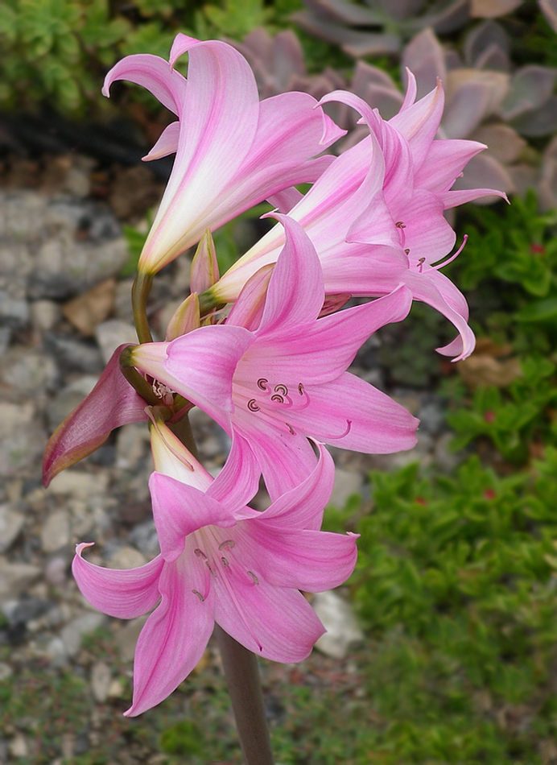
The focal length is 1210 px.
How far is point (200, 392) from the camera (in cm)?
38.9
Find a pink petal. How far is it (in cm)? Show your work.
Pixel: (172, 634)
Edges: (140, 713), (191, 556)
Size in pixels = √((191 - 140)² + (713 - 556)²) = 165 px
Real size ≈ 5.8 cm
Distance = focal length · real size / size in pixels = 1210 · 5.8 / 165 = 42.5 cm
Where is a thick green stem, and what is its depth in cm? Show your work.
Pixel: (142, 306)
Edges: (140, 273), (142, 342)
Size in pixels = √((142 - 140)² + (342 - 273)²) = 69 px
Real size ≈ 2.5 cm
Distance = focal length · real size / size in pixels = 1210 · 2.5 / 69 = 43.8 cm
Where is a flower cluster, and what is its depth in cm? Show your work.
Pixel: (266, 349)
Edges: (165, 696), (324, 97)
Size in pixels = √((324 - 165)² + (696 - 97)²) = 620 px
Real size ≈ 21.9 cm
Distance = focal length · real size / size in pixels = 1210 · 21.9 / 620 = 42.7 cm
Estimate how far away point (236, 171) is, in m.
0.456
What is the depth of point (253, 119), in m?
0.453
